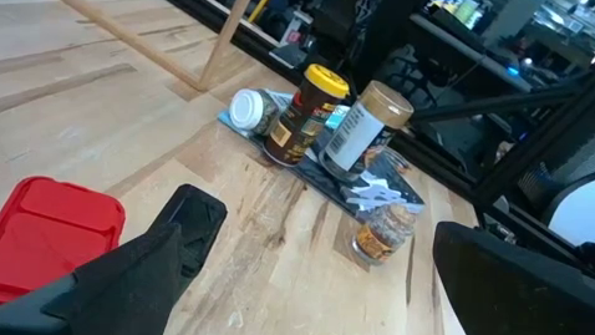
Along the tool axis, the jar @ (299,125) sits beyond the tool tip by 32.7 centimeters.
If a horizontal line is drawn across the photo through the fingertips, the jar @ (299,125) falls above it.
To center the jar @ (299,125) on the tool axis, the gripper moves 2.8 centimeters to the right and 4.4 centimeters down.
